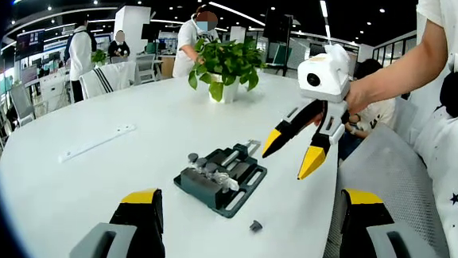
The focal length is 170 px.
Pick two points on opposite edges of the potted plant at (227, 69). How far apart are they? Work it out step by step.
True size ≈ 27.1 cm
Edge pixels: (227, 42), (227, 102)
Size in pixels = 102 − 42 = 60 px
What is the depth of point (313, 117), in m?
0.270
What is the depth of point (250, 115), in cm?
67.8
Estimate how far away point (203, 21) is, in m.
1.372
